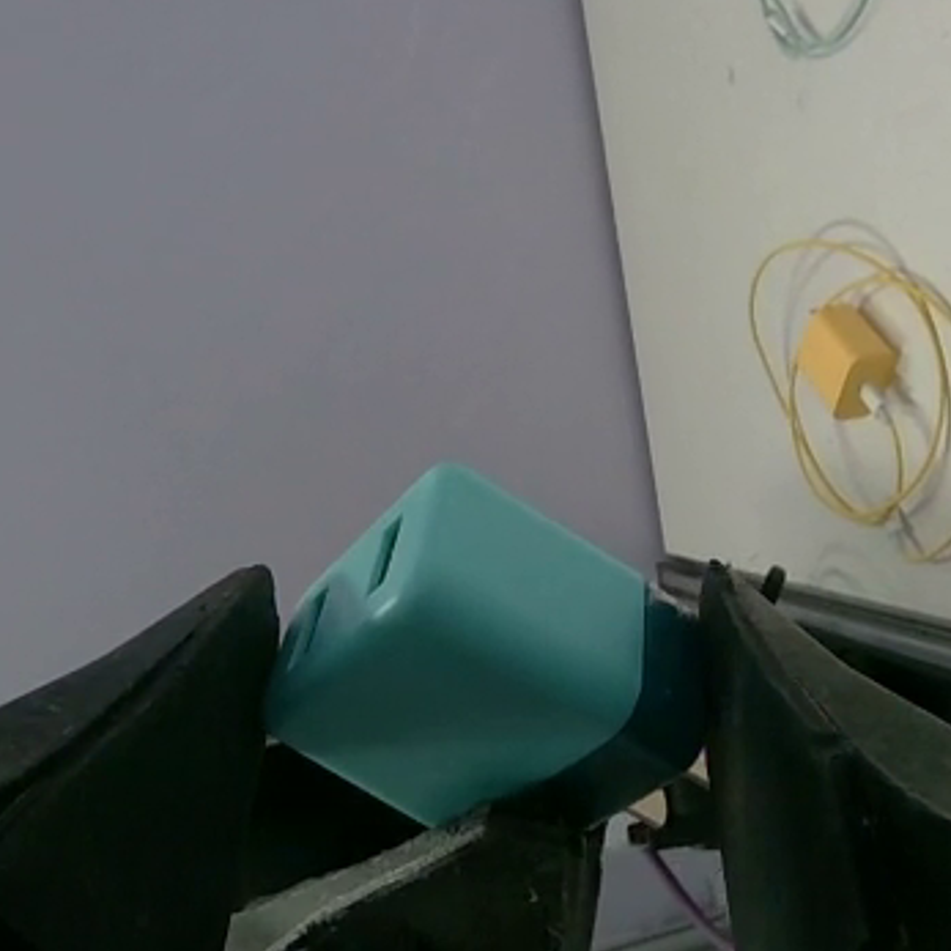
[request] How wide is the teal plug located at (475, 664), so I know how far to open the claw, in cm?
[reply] Approx. 5.0 cm.
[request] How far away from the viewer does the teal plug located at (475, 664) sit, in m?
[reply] Approx. 0.119 m.
